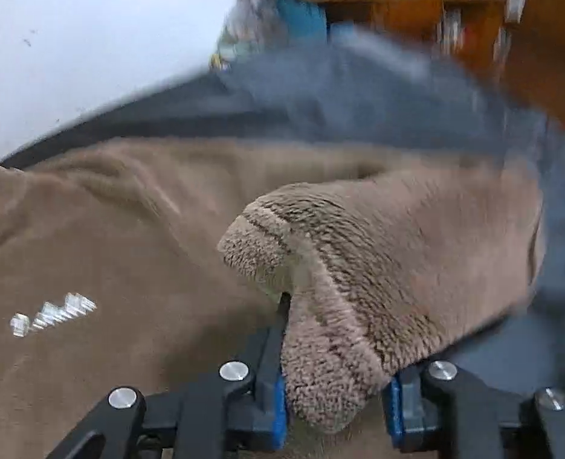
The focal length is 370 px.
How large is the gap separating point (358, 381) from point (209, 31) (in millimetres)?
1657

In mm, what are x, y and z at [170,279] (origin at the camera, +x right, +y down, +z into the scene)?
(-77, 34, 243)

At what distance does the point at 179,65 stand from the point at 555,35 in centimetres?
350.2

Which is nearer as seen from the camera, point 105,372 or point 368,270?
point 368,270

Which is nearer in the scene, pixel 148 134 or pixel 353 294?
pixel 353 294

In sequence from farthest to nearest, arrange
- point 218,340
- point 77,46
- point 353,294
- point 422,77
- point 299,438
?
point 77,46, point 422,77, point 218,340, point 299,438, point 353,294

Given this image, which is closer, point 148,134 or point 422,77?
point 148,134

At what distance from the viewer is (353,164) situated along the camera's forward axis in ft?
0.983

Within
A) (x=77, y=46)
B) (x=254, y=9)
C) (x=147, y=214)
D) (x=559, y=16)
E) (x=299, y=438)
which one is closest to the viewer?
(x=299, y=438)

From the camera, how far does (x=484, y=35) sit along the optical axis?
1.836 metres

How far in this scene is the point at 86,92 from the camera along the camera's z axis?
1.276 meters

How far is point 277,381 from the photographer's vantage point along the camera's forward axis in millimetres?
78

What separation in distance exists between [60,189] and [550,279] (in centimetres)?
41.6

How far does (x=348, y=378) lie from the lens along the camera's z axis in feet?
0.269

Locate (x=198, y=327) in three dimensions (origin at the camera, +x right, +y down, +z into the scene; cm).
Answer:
(-5.3, 6.0, 22.0)

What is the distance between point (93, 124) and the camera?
0.397m

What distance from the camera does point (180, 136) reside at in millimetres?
373

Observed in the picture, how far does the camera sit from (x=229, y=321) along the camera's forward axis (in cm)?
22.2

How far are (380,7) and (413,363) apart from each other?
5.149ft

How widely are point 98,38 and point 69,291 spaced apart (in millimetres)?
1327

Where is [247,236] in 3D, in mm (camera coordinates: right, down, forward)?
(-12, 2, 128)

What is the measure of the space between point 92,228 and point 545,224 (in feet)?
1.279

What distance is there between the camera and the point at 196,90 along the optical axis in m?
0.439
